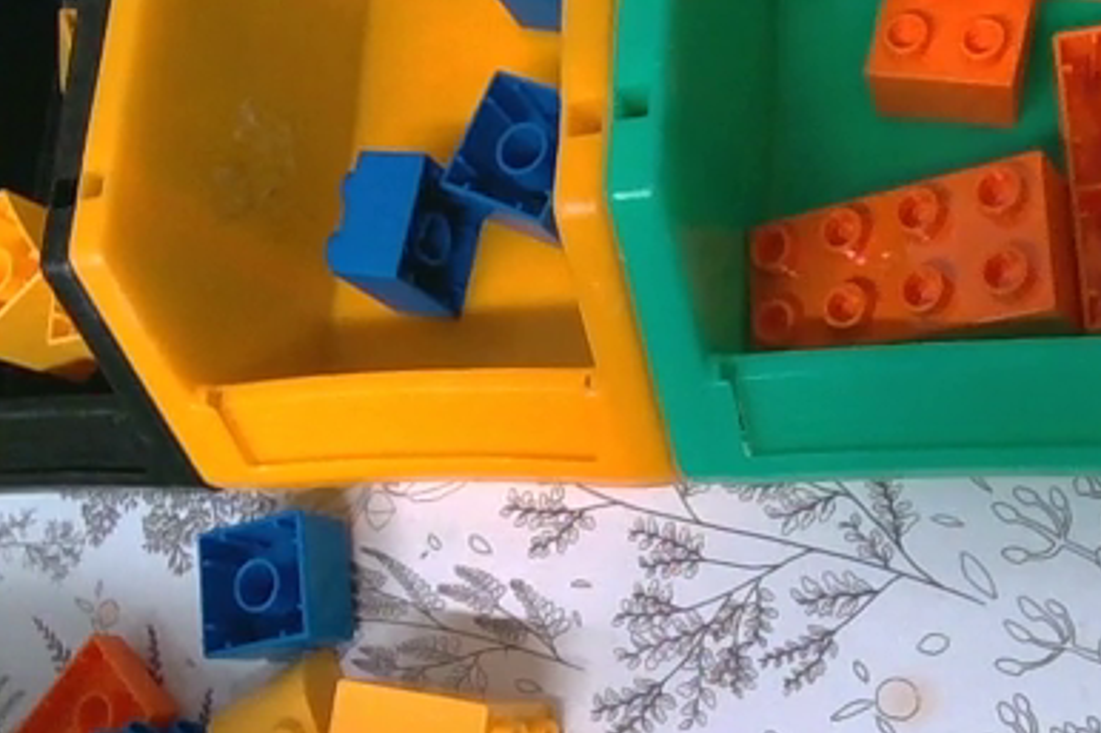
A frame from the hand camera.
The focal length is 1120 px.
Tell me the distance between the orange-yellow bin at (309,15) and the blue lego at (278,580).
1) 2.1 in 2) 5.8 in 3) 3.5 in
2) 5.8 in
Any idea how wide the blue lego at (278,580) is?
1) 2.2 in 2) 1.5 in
2) 1.5 in
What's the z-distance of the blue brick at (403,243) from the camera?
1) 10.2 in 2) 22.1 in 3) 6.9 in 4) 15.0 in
1) 10.2 in
